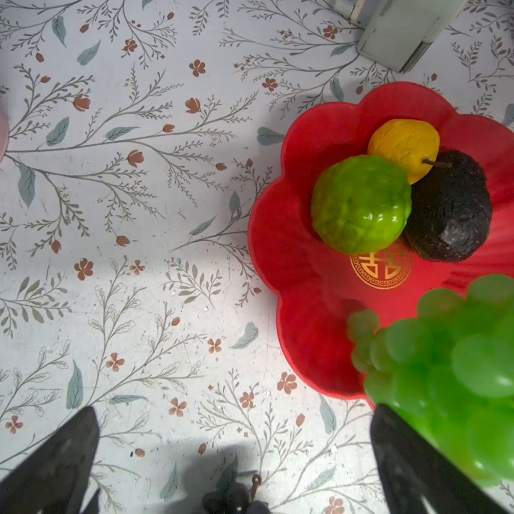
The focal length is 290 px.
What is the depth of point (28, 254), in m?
0.251
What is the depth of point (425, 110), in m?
0.248
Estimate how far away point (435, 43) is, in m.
0.312
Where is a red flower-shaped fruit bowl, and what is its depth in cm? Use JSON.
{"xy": [325, 284], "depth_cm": 25.9}
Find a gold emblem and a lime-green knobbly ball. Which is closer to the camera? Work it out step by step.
Gold emblem: at (382, 268), depth ≈ 26.4 cm
Lime-green knobbly ball: at (362, 204), depth ≈ 20.2 cm
Compare the depths: 20.2 < 26.4
Closer: lime-green knobbly ball
